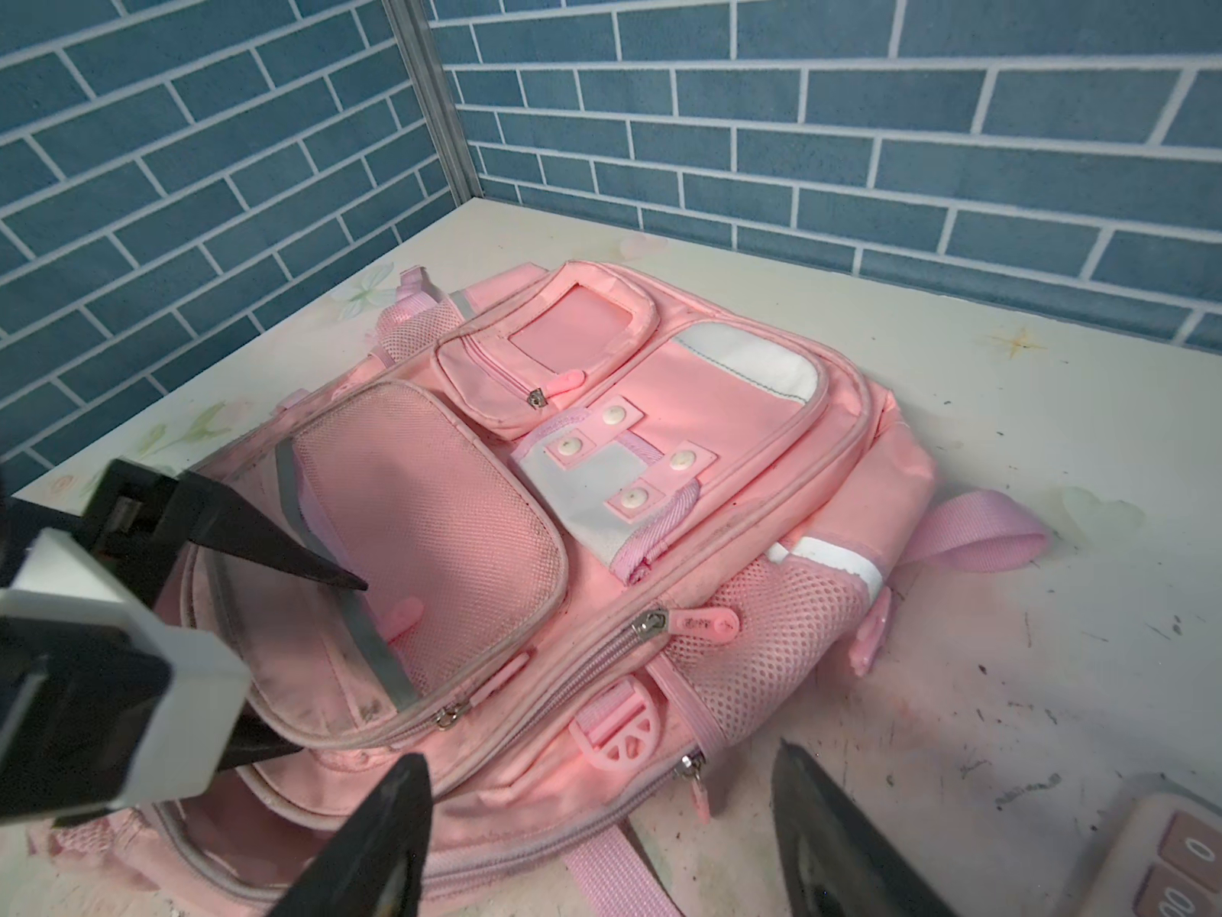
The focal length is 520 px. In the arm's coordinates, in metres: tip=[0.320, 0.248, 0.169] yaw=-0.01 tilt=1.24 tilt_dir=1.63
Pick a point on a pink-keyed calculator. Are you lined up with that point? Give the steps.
Pink-keyed calculator: at (1188, 864)
Spot straight below the gripper: (663, 900)
Offset right in the image ≈ 0.179 m
Offset up in the image ≈ 0.002 m
Image right, in the arm's axes = (cos(yaw), sin(yaw)) = (cos(-0.01), sin(-0.01)) = (1.000, -0.010)
Image up, in the arm's axes = (-sin(yaw), cos(yaw)) = (0.010, 1.000)
Move = offset right · image right + offset up · image up = 0.179 · (1.000, -0.010) + 0.002 · (0.010, 1.000) = (0.179, 0.000) m
New position = tip + move = (0.320, 0.248) + (0.179, 0.000) = (0.499, 0.248) m
Distance to move = √(0.179² + 0.000²) = 0.179 m
Lined up (within 0.02 m)? 0.179 ≥ 0.02, so no
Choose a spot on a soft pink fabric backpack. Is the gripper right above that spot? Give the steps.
Soft pink fabric backpack: at (618, 488)
Spot straight below the gripper: (663, 900)
Offset right in the image ≈ -0.001 m
Offset up in the image ≈ 0.143 m
Image right, in the arm's axes = (cos(yaw), sin(yaw)) = (cos(-0.01), sin(-0.01)) = (1.000, -0.010)
Image up, in the arm's axes = (-sin(yaw), cos(yaw)) = (0.010, 1.000)
Move = offset right · image right + offset up · image up = -0.001 · (1.000, -0.010) + 0.143 · (0.010, 1.000) = (0.000, 0.143) m
New position = tip + move = (0.320, 0.248) + (0.000, 0.143) = (0.320, 0.391) m
Distance to move = √(0.000² + 0.143²) = 0.143 m
Lined up (within 0.02 m)? 0.143 ≥ 0.02, so no
